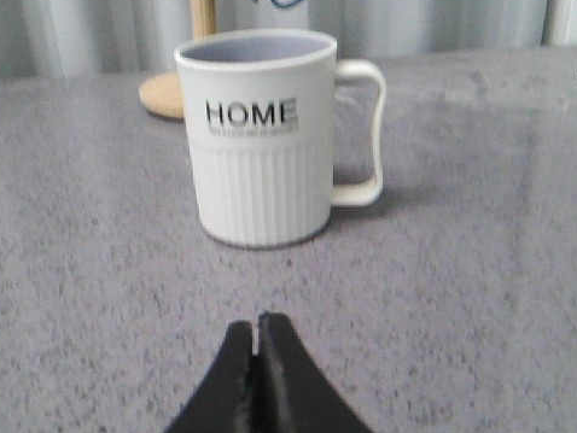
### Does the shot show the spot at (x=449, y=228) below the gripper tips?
no

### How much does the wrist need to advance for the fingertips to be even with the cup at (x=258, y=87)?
6.4 in

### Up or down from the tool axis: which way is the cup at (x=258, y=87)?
up

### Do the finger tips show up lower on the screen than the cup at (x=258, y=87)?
yes

